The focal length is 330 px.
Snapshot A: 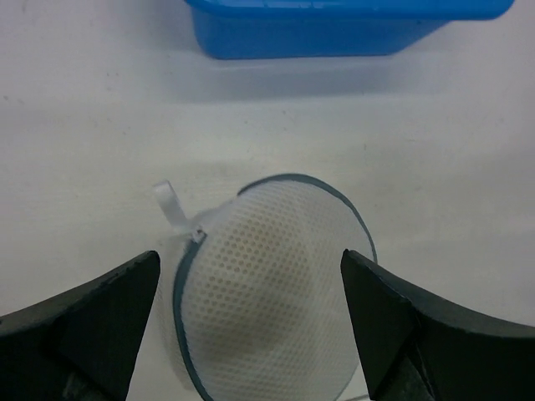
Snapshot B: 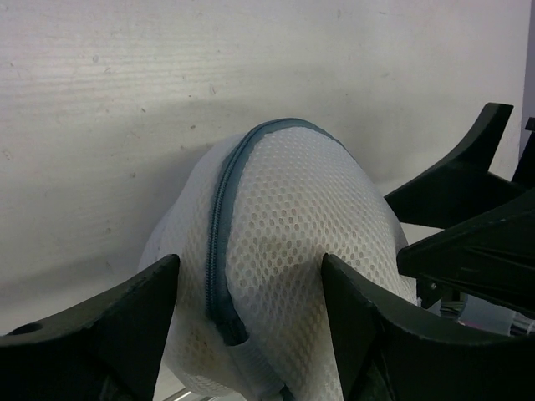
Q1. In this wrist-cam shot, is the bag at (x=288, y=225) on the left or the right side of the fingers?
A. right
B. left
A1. A

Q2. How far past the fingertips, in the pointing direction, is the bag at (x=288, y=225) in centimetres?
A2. 0.6 centimeters

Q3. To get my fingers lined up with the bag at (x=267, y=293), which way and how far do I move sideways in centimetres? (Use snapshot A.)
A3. right 0.5 centimeters

